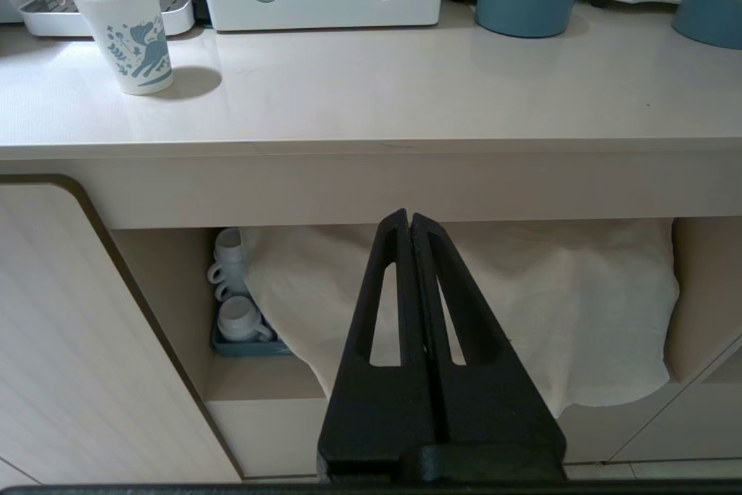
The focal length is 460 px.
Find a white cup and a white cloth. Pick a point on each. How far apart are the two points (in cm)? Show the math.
White cup: at (239, 321), depth ≈ 75.7 cm
White cloth: at (574, 277), depth ≈ 69.5 cm
Difference in the image plane ≈ 53.3 cm
Depth difference = 75.7 − 69.5 = 6.2 cm
Total distance = √(difference in the image plane² + depth difference²) = √(53.3² + 6.2²) = 53.7 cm
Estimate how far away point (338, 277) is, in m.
0.717
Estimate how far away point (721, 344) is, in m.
0.690
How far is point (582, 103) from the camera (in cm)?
44.8
